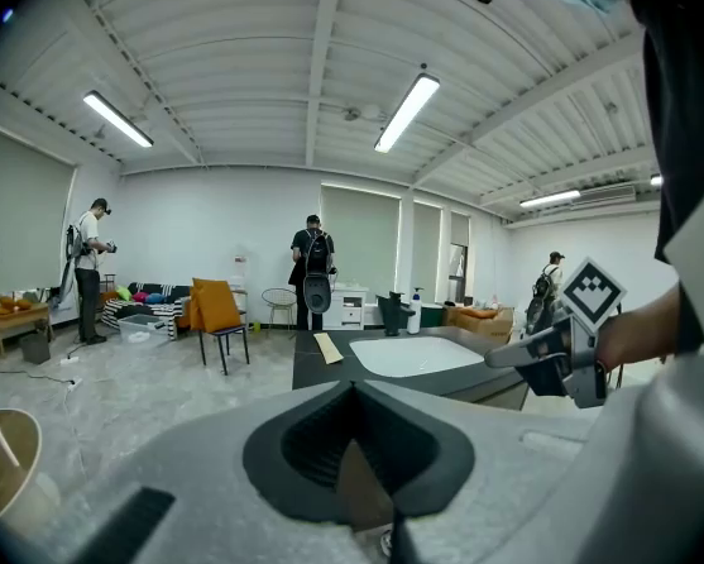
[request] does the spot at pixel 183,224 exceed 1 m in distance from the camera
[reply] Yes
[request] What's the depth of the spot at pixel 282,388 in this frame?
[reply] 1.47 m
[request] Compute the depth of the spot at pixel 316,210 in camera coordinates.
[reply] 3.14 m
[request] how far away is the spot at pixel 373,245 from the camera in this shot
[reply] 3.50 m
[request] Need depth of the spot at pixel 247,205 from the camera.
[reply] 2.81 m
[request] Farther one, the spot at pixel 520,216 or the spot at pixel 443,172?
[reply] The spot at pixel 520,216
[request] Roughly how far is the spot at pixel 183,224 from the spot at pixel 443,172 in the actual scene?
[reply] 4.58 m
